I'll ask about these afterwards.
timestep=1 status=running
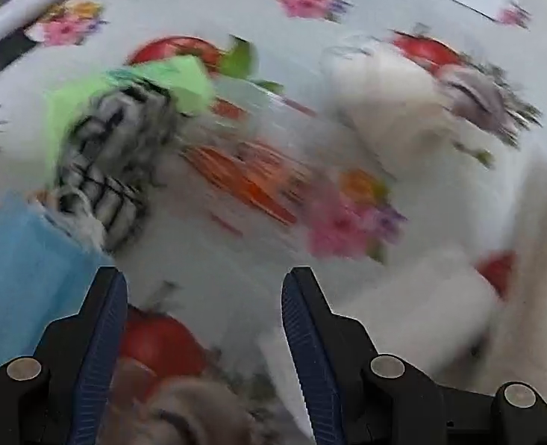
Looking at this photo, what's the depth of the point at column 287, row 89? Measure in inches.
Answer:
10.5
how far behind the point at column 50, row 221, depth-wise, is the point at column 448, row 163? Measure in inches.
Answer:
3.2
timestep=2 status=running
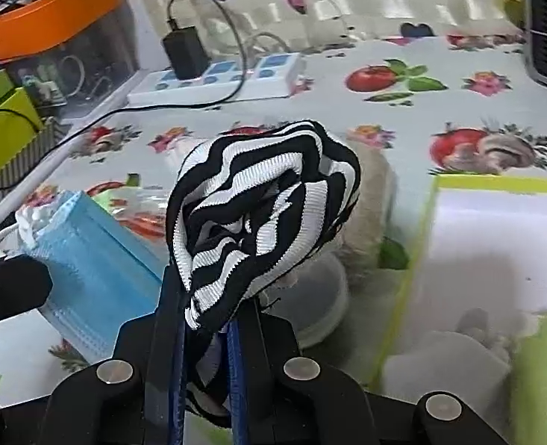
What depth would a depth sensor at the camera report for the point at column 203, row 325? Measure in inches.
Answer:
3.8
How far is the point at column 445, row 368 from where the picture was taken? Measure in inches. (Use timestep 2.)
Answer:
7.8
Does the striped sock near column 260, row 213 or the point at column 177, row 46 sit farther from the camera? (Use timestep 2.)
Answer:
point at column 177, row 46
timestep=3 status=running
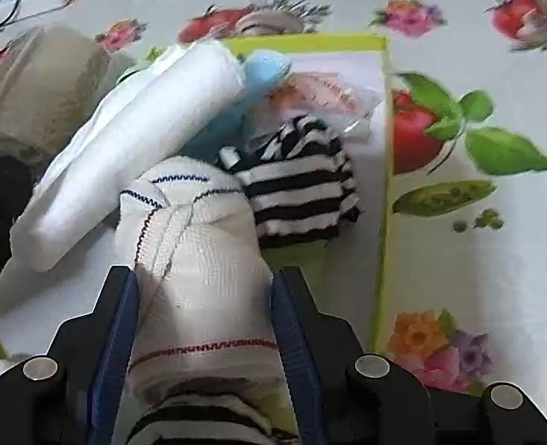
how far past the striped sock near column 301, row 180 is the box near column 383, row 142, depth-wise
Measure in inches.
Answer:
2.6
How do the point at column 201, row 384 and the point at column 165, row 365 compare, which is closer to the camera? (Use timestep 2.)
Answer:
point at column 165, row 365
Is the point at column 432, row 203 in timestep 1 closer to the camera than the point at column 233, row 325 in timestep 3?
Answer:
No
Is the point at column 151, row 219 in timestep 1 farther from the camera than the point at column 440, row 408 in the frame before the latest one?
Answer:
Yes
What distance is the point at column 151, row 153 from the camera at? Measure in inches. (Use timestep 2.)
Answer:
21.0
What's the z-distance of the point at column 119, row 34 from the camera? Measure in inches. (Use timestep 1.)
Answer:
11.5
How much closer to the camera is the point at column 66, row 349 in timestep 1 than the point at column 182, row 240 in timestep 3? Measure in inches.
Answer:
1.7
